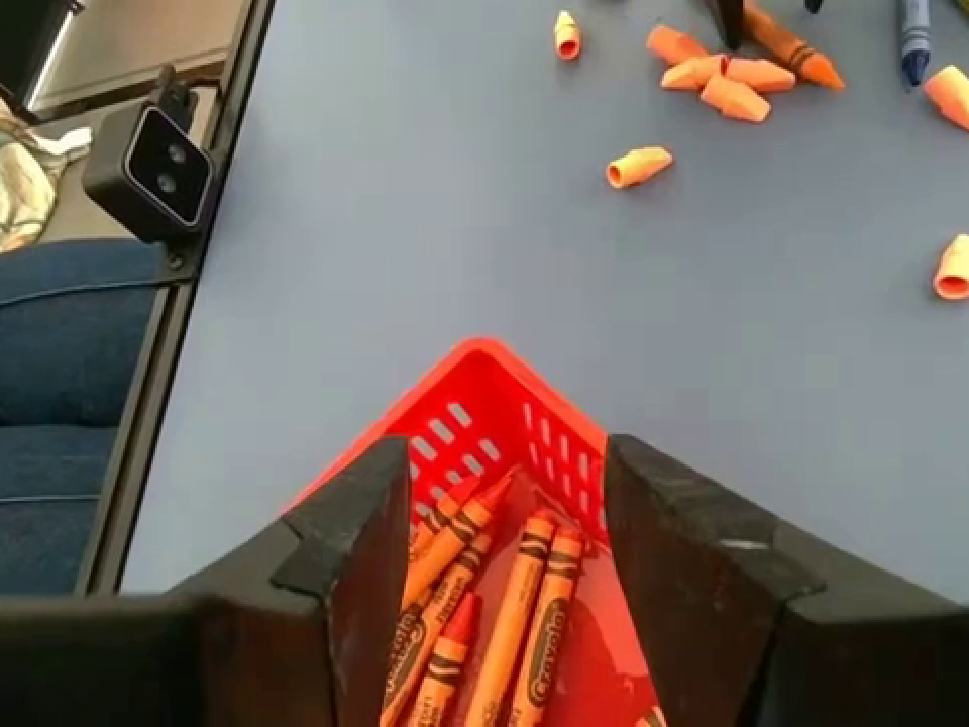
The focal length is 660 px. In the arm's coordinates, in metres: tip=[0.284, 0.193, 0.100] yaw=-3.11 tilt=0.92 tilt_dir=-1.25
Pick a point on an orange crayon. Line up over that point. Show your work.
Orange crayon: pixel (537, 673)
Spot straight below the gripper: (607, 581)
Gap right in the image ≈ -0.021 m
Gap up in the image ≈ -0.024 m
Image right, in the arm's axes = (cos(yaw), sin(yaw)) = (cos(-3.11), sin(-3.11)) = (-1.000, -0.032)
Image up, in the arm's axes = (-sin(yaw), cos(yaw)) = (0.032, -1.000)
Move = gap right × image right + gap up × image up = -0.021 × (-1.000, -0.032) + (-0.024) × (0.032, -1.000) = (0.020, 0.025) m
New position = tip + move = (0.284, 0.193) + (0.020, 0.025) = (0.304, 0.218) m
Distance to move = √(0.020² + 0.025²) = 0.032 m
Lined up to begin with (within 0.02 m)? 0.032 ≥ 0.02, so no
